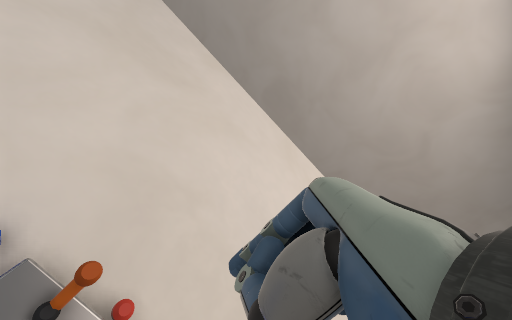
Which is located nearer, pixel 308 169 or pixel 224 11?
pixel 308 169

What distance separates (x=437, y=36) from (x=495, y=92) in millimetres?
489

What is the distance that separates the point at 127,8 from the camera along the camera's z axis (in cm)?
77.2

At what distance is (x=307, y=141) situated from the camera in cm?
189.8

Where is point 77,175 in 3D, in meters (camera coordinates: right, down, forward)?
(-0.325, 0.028, 0.403)

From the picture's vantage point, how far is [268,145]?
2.947 feet

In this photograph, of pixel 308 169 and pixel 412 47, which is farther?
pixel 412 47

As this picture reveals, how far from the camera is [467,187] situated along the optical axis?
1622 millimetres

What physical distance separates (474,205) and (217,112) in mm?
2044

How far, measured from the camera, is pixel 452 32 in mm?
1272

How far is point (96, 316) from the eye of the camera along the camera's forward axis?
0.293 metres

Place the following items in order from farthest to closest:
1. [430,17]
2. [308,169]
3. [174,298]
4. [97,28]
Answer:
[430,17] → [308,169] → [97,28] → [174,298]

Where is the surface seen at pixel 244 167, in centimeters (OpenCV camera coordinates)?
(-3.8, 2.5, 72.5)

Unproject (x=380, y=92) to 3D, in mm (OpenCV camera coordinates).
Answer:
(864, -468, 1537)

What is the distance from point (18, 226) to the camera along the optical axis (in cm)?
32.0

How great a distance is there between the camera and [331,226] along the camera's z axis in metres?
0.079

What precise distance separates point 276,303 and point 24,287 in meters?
0.361

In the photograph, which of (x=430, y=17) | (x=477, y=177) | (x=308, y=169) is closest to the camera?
(x=308, y=169)

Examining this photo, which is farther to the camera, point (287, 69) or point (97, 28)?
point (287, 69)

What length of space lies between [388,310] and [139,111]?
0.637 meters

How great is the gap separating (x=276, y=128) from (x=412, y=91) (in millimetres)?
1087

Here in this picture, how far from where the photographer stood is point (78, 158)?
1.375ft

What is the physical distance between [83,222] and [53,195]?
0.211ft
